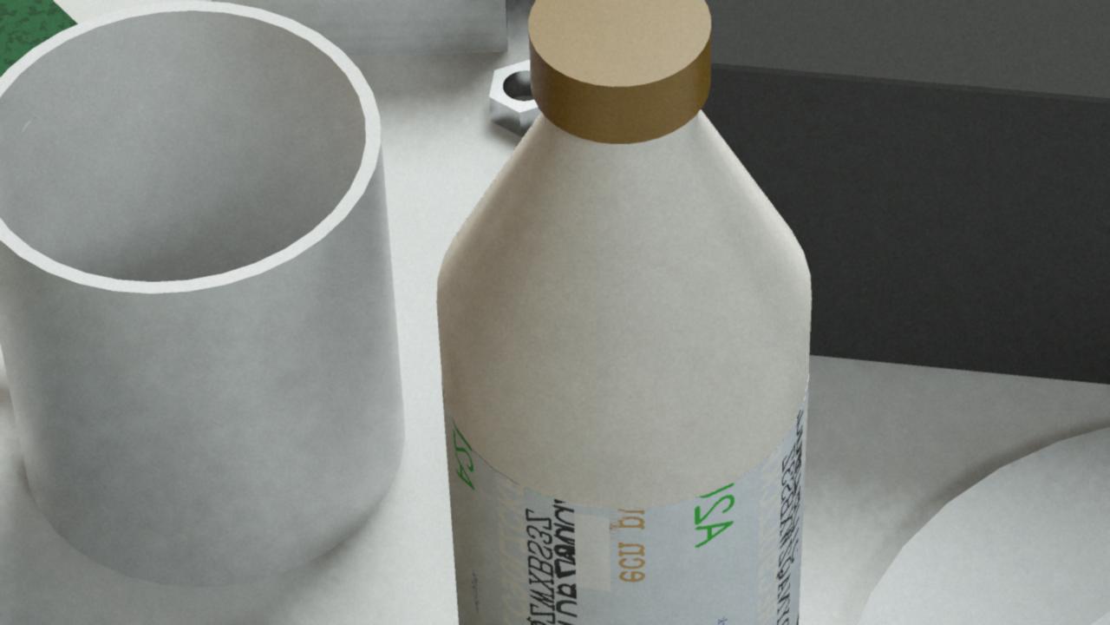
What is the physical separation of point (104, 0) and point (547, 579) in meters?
0.310

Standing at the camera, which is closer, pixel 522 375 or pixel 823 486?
pixel 522 375

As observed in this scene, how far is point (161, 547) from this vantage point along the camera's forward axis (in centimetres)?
77.3

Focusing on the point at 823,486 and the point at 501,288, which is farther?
the point at 823,486

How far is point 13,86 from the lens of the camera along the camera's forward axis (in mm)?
756

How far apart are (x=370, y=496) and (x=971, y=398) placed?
138 millimetres

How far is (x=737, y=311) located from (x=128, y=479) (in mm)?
190

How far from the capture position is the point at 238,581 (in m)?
0.781

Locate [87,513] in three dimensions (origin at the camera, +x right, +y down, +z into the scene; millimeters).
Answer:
(-100, 43, 775)

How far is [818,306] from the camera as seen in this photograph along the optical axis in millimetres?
810

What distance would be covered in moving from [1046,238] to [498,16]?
0.550 feet

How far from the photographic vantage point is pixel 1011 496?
776 millimetres

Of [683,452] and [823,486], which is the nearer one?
[683,452]

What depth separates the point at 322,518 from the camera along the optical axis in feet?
2.555

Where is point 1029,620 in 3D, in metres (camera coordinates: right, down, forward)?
(0.100, 0.065, 0.760)

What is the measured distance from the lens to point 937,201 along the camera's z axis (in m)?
0.780

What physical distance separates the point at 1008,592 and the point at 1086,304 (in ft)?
0.239

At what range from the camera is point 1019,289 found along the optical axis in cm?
79.6

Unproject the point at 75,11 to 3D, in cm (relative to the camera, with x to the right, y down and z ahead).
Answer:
(-12.1, -7.5, 90.8)

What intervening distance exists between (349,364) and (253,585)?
0.194 ft

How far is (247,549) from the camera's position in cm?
77.4
